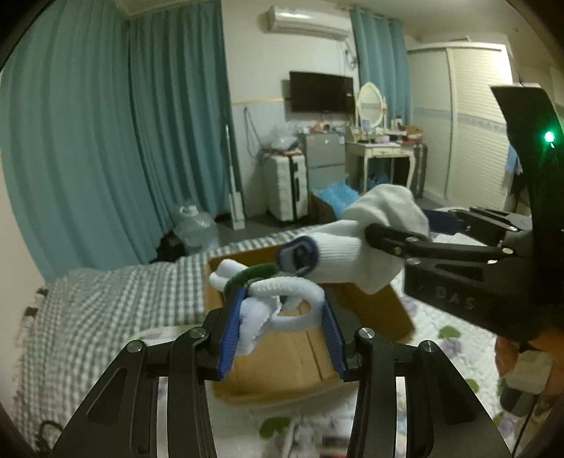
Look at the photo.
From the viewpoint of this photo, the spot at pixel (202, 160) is 187 centimeters away.
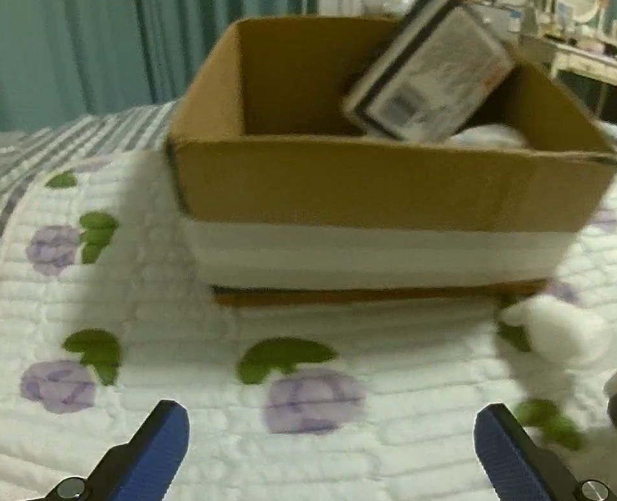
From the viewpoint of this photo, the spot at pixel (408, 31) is 23 centimeters away.
